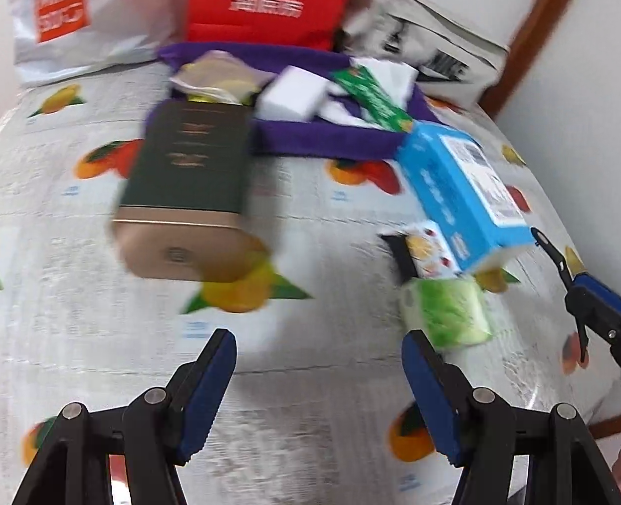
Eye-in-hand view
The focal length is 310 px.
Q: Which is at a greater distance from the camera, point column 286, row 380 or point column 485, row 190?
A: point column 485, row 190
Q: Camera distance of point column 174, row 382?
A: approximately 0.080 m
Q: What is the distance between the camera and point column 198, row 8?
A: approximately 0.312 m
